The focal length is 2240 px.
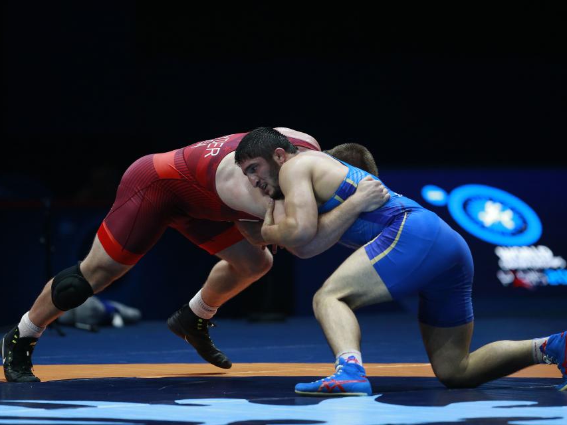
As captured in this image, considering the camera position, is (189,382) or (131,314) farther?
(131,314)

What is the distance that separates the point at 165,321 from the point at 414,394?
10.00 meters

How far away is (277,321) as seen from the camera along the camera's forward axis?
1750 centimetres

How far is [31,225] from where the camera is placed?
17.2 metres

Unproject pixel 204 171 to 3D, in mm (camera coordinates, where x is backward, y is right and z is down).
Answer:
(-9360, -330, -170)

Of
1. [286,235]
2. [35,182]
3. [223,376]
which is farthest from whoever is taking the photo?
[35,182]

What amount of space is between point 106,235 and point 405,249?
6.79ft

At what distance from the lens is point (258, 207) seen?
29.2 ft

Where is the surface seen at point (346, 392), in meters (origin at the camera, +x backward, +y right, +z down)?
(-7.31, 0.21, 0.59)

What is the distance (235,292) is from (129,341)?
3.89 m

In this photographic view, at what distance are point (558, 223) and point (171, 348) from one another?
6.27 metres

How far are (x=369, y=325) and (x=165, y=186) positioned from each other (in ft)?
24.3

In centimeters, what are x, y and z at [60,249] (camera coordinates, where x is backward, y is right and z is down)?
(-1734, -172, 29)

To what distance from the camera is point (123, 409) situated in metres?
6.87

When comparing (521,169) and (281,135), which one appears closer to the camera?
(281,135)

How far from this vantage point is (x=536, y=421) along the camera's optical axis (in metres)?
6.20

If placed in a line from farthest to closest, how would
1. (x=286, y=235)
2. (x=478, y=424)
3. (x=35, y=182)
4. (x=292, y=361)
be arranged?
(x=35, y=182) → (x=292, y=361) → (x=286, y=235) → (x=478, y=424)

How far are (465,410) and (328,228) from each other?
1.29 m

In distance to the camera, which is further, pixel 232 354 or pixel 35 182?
pixel 35 182

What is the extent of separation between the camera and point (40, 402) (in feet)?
23.9

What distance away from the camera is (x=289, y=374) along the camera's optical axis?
947cm

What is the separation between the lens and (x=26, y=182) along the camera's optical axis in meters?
20.5

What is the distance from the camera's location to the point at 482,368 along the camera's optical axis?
812cm
